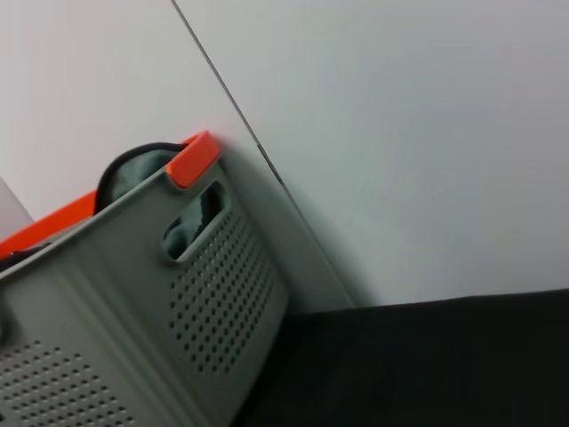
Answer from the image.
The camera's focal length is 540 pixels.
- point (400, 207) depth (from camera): 49.5 centimeters
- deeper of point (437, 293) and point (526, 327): point (437, 293)
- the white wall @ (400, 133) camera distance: 46.3 centimeters
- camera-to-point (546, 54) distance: 39.6 centimeters
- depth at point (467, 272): 50.0 centimeters
